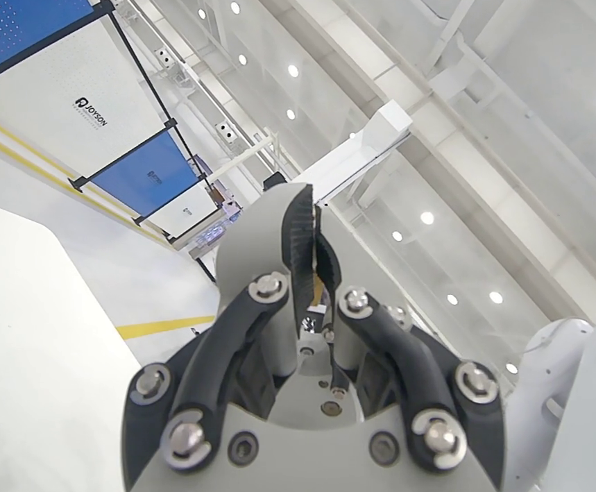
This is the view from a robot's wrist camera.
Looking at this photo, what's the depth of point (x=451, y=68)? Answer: about 4887 millimeters
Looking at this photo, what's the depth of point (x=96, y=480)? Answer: about 374 millimeters
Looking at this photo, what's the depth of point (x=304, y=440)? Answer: about 75 millimeters
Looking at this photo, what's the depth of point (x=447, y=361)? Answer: about 89 millimeters
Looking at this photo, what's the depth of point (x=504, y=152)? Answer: about 5053 millimeters
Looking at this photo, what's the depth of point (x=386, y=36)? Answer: about 5616 millimeters
